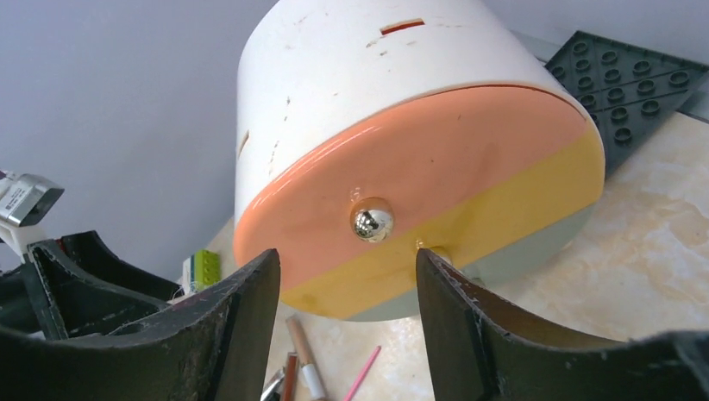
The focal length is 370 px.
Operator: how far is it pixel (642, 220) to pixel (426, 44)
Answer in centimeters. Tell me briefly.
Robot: Close to 25 centimeters.
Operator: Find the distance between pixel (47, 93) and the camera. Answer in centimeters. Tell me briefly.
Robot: About 47 centimeters.
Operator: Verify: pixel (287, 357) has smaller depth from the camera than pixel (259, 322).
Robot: No.
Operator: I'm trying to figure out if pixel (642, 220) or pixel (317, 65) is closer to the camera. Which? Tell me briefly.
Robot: Pixel (317, 65), by the look of it.
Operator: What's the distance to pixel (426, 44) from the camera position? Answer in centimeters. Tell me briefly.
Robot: About 18 centimeters from the camera.
